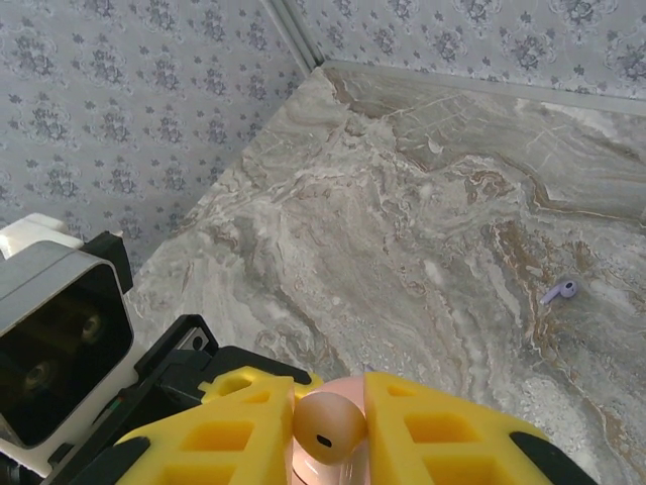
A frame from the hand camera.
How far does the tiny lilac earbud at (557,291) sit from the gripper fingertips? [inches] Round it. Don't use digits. thirteen inches
